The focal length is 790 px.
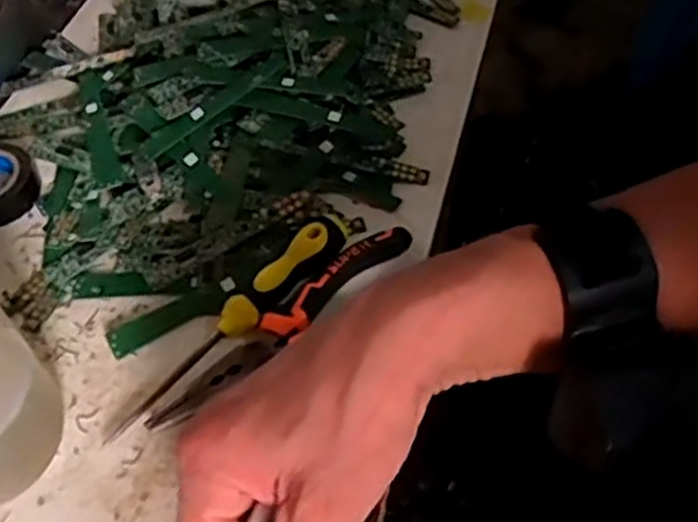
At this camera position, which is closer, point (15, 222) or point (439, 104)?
point (15, 222)

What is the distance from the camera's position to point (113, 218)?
438 mm

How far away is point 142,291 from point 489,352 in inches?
8.15

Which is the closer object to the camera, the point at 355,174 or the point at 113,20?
the point at 355,174

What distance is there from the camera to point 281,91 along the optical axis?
460mm

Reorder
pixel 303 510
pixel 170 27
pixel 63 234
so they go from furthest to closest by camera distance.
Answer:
1. pixel 170 27
2. pixel 63 234
3. pixel 303 510

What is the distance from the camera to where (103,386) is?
38.8 cm

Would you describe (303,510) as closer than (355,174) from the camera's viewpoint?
Yes

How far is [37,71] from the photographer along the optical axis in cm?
51.8

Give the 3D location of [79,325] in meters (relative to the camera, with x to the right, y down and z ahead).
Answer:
(-0.138, 0.033, 0.407)

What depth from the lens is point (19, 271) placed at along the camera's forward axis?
0.428 meters

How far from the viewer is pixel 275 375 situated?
0.275 meters

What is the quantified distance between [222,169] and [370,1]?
0.175 metres

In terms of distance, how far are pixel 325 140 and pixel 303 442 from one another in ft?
0.754

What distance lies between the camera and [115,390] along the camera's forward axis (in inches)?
15.19

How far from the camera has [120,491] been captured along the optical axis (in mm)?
355

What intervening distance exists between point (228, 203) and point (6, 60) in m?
0.206

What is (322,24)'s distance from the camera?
497 millimetres

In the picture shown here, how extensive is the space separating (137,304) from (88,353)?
0.034 metres

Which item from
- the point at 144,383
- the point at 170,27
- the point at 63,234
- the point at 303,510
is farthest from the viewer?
the point at 170,27

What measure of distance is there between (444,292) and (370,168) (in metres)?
0.195

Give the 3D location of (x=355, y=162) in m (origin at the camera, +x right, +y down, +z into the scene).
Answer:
(0.004, -0.057, 0.456)

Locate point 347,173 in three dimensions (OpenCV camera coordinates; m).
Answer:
(-0.001, -0.051, 0.454)
